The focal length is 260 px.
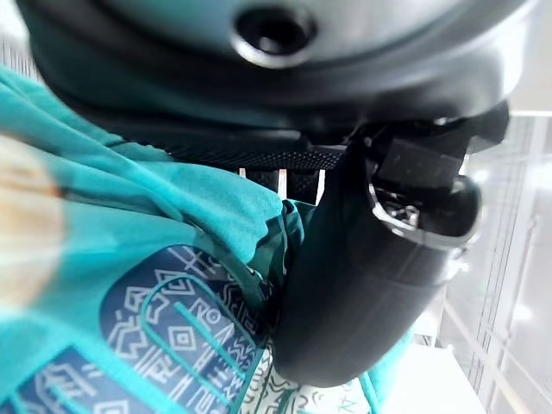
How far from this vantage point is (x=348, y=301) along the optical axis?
2.66 inches

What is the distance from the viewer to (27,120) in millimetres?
83

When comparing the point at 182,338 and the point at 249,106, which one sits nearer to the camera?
the point at 249,106

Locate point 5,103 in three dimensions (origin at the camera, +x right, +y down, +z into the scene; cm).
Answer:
(-8.8, -3.6, 8.0)

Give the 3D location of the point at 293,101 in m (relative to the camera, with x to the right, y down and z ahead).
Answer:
(0.001, -0.021, 0.049)

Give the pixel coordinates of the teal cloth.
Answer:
(147,259)

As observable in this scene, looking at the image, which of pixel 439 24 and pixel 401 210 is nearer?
pixel 439 24

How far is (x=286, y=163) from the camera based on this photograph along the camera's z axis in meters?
0.08

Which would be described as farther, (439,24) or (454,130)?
(454,130)

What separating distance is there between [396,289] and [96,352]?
0.262ft

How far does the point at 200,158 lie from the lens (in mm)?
76

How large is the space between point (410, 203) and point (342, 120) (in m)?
0.03

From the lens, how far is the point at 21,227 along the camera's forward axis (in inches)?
2.87

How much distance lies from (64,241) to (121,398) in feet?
0.16

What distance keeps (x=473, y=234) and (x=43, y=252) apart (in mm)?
112

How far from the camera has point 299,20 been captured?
1.53 inches

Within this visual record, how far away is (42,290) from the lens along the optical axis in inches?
2.79

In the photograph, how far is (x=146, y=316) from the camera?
0.08m
